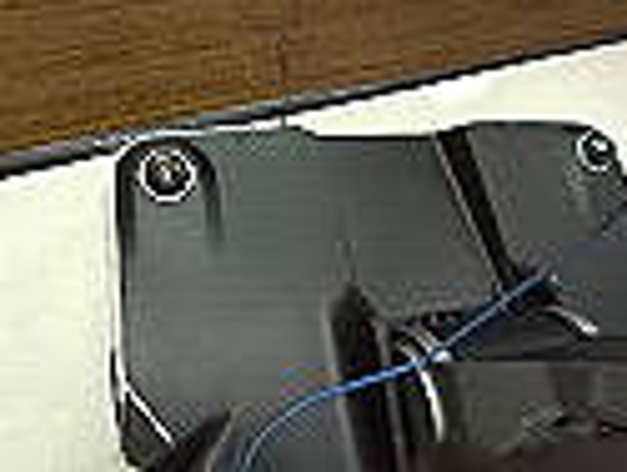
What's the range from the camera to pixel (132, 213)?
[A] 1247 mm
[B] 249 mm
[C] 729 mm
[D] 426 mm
[D]
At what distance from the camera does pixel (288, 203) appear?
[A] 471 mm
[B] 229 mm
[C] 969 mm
[A]
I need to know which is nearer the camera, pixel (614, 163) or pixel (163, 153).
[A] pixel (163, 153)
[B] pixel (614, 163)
[A]
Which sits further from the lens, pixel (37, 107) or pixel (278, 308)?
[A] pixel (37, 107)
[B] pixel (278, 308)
[A]
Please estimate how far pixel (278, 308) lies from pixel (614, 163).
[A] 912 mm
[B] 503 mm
[B]
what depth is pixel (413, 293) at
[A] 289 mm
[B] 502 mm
[B]
